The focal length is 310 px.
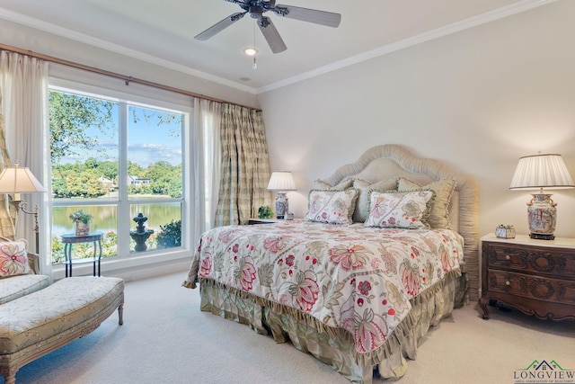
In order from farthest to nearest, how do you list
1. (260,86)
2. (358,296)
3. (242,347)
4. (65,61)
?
1. (260,86)
2. (65,61)
3. (242,347)
4. (358,296)

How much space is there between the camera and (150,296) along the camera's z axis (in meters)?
3.35

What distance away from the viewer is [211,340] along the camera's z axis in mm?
2354

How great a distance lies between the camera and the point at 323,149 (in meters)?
4.60

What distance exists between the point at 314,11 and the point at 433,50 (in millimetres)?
1921

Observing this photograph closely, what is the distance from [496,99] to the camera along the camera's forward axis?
3117 millimetres

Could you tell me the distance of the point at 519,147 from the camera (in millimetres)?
2996

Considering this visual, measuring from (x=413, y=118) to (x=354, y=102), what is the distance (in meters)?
0.88

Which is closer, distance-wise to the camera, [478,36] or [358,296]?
[358,296]

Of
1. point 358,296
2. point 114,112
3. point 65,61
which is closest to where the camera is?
point 358,296

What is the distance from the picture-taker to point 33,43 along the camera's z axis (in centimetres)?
322

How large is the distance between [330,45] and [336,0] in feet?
3.11

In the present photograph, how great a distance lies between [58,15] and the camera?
3.10 metres

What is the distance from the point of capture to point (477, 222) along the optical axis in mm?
3207

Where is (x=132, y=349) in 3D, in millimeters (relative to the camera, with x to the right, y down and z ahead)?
(-1119, 1135, 2207)

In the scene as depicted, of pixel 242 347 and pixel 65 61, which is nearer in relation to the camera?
pixel 242 347

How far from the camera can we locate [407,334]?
6.27 ft

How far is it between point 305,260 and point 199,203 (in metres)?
2.89

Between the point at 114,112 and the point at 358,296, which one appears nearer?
the point at 358,296

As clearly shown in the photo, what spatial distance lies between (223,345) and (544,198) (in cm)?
294

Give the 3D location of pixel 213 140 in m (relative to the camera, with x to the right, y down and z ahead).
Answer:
(-1.13, -0.78, 4.68)

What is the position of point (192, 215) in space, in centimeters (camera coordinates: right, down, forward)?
(-141, 35, 455)

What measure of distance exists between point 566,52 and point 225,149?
4.08 m
